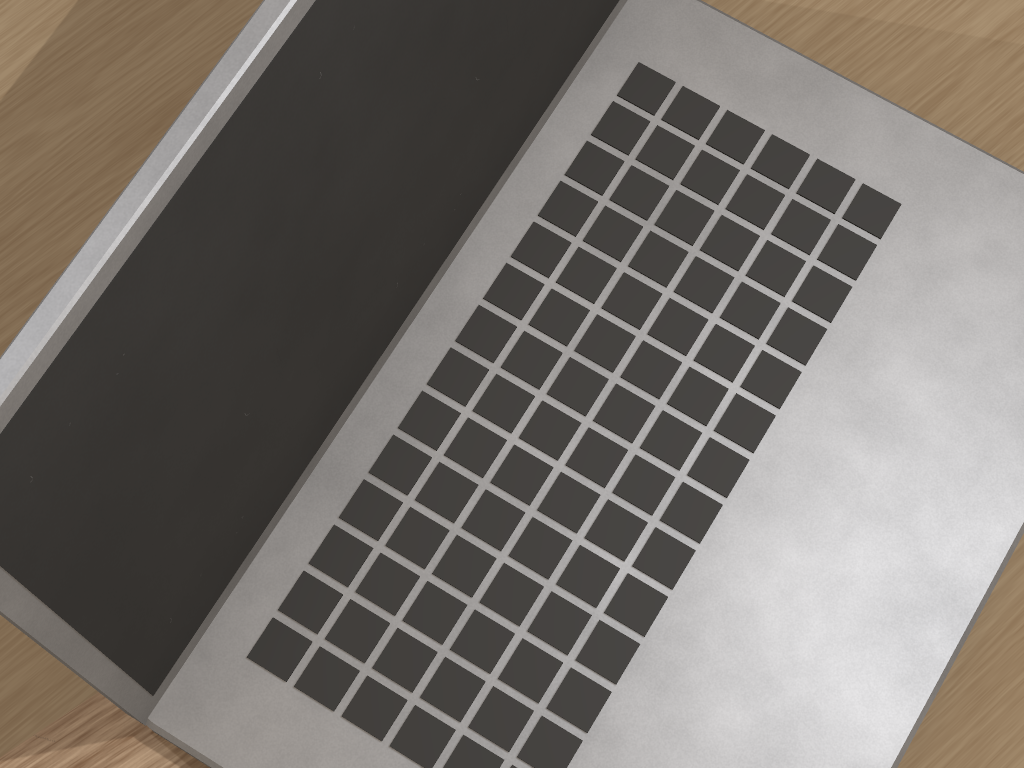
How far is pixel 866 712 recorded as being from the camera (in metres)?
0.649

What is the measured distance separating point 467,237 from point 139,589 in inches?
7.39

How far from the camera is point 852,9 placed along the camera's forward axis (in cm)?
74.8

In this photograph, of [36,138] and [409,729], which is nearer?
[409,729]

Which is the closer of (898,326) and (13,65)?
(898,326)

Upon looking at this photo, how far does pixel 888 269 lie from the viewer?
0.701m

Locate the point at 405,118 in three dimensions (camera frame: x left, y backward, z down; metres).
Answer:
(0.033, -0.602, -0.082)

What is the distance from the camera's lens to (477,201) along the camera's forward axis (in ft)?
2.272

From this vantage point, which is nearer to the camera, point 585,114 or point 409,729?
point 409,729

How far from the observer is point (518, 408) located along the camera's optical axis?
68.2 cm

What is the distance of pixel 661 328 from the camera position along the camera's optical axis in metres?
0.692

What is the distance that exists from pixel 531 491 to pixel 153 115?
207 mm

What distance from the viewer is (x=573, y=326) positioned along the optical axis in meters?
0.692

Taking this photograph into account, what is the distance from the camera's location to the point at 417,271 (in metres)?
0.672

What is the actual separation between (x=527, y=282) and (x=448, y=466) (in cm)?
7.4

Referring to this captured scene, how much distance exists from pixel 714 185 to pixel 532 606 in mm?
170

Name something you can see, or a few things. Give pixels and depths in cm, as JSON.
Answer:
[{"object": "laptop", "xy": [524, 401], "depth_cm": 68.3}]

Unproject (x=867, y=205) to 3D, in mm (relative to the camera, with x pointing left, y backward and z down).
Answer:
(-130, -707, -65)
